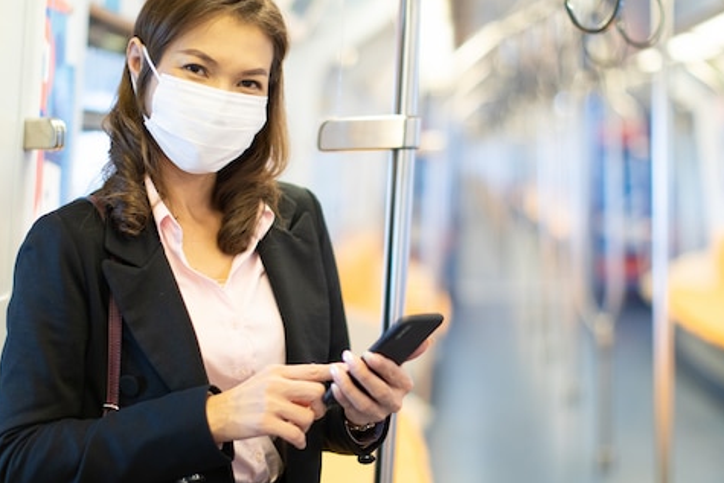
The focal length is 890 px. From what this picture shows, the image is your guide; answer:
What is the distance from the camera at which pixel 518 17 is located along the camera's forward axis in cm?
656

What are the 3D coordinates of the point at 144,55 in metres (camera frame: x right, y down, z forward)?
(-0.31, -0.27, 1.28)

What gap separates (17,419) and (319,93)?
2116 millimetres

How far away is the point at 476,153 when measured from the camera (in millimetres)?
25032

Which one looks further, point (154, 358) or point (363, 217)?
point (363, 217)

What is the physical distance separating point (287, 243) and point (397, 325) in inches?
12.8

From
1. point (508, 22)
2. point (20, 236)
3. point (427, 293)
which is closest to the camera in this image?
point (20, 236)

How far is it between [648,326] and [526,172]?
22.0 ft

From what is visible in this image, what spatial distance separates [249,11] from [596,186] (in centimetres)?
996

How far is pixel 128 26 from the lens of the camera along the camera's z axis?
2305mm

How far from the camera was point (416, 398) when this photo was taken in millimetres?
5461

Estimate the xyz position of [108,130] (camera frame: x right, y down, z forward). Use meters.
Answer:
(-0.37, -0.16, 1.30)

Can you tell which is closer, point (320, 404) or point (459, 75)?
point (320, 404)

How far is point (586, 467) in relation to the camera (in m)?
4.67

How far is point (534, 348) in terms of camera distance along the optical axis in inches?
317

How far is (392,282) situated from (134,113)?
0.56 meters

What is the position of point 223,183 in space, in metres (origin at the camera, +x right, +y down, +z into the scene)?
(-0.22, -0.09, 1.38)

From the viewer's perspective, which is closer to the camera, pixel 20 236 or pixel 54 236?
pixel 54 236

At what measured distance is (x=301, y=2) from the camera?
2.63 meters

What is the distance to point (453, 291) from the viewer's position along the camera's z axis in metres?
11.0

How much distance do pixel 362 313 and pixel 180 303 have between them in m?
1.34

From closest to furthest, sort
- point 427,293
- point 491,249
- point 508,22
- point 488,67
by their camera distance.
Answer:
point 427,293 < point 508,22 < point 488,67 < point 491,249

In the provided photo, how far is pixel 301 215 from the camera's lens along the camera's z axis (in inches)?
56.1
